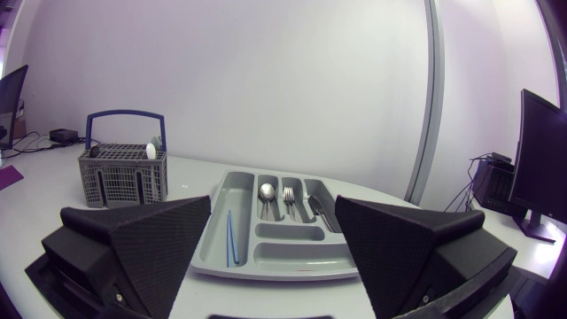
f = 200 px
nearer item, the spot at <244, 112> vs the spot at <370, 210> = spot at <370, 210>
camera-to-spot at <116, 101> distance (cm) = 74
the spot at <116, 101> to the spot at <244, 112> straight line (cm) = 66
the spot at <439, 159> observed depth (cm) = 80
